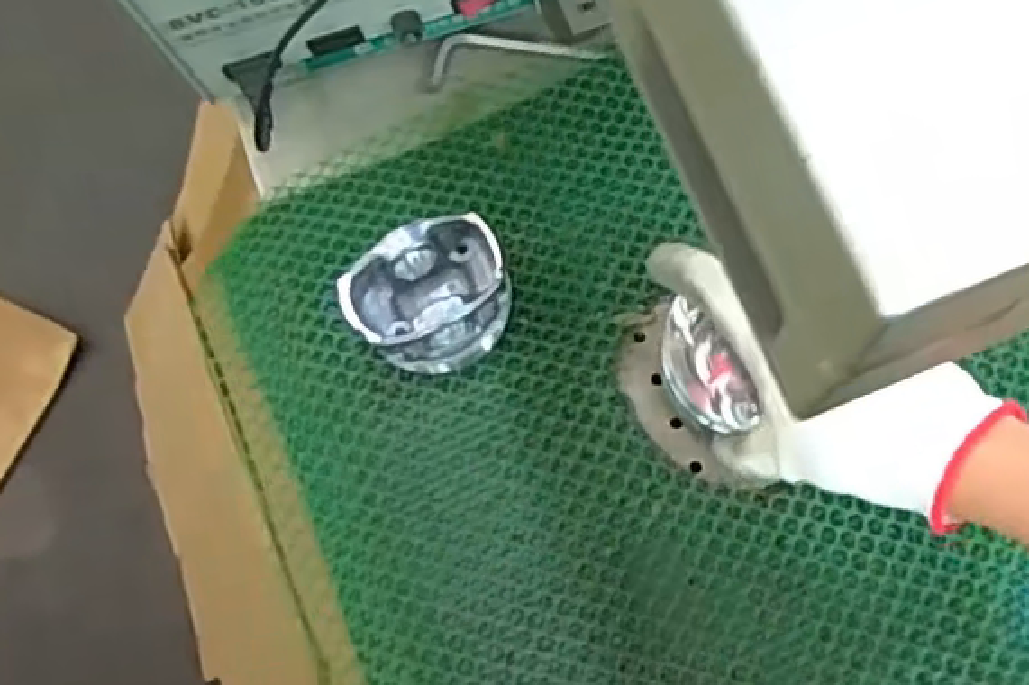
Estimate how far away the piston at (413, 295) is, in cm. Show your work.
Opposite edges: (335, 291), (511, 291)
Real size ≈ 9.3 cm
Size in the image = 511 - 335 = 176 px
Focal length ≈ 1040 px
Depth = focal length · real size / size in the image = 1040 · 9.3 / 176 = 55.0 cm
